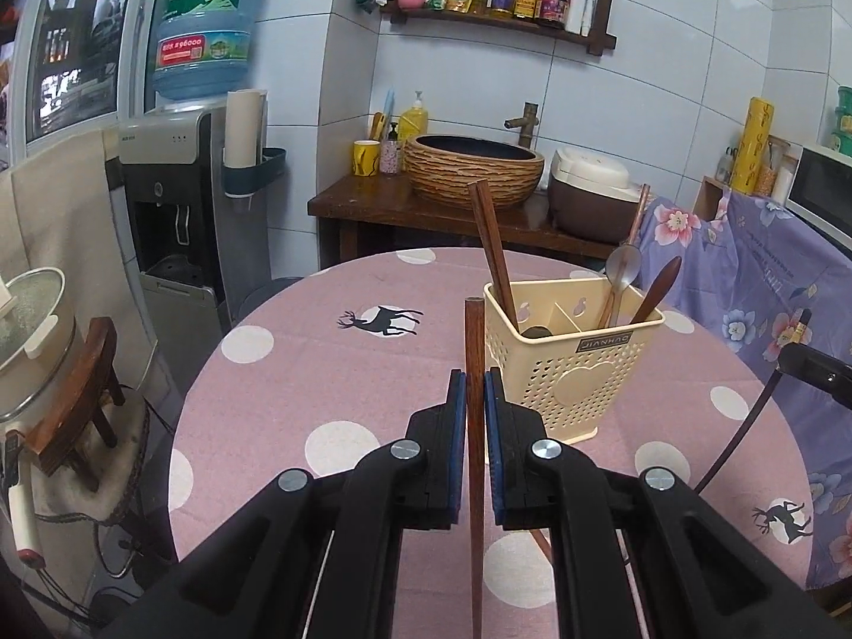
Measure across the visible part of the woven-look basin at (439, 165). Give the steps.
Physical size ≈ 35.1 cm
Edge pixels: (403, 163), (538, 182)
Size in the image = √((538 - 403)² + (182 - 163)²) = 136 px
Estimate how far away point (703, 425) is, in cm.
36.9
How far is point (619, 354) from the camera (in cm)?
27.3
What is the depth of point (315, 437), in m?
0.30
